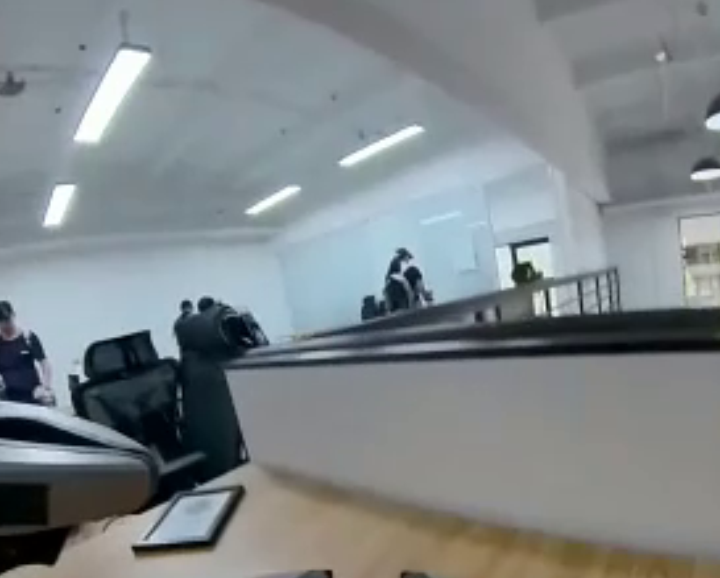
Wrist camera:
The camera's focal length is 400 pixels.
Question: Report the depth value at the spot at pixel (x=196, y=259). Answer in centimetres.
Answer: About 703 cm

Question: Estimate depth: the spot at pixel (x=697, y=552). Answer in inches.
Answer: About 12 in

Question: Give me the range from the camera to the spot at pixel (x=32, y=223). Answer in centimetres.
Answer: About 520 cm

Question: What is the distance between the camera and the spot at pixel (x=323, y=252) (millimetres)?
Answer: About 7094 mm

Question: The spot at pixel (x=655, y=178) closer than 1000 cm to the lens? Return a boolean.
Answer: True

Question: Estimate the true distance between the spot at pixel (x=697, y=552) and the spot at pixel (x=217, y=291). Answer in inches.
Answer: About 295 in

